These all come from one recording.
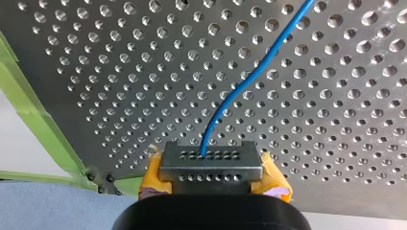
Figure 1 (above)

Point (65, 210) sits 49.6 centimetres from the camera.
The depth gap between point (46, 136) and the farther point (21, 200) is 14.5 centimetres.
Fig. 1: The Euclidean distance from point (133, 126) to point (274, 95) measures 15.0 centimetres.
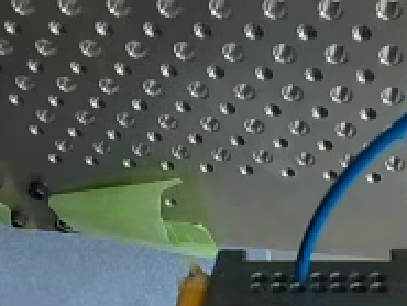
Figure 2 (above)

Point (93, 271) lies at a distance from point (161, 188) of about 16.3 centimetres.
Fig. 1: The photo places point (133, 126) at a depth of 30.7 centimetres.
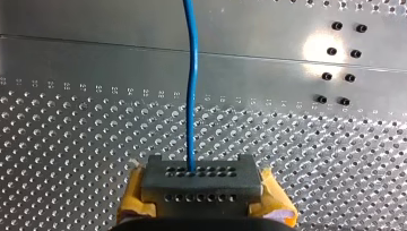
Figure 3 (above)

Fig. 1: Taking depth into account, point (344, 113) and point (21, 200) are 51.7 centimetres apart.
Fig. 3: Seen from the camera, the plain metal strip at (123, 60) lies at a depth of 42.6 centimetres.
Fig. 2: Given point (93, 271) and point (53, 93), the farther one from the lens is point (93, 271).
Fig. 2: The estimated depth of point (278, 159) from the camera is 30.4 centimetres.
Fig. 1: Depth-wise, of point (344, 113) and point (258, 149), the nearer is point (344, 113).
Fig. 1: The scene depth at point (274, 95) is 24.4 centimetres.
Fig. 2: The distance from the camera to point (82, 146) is 33.9 centimetres.
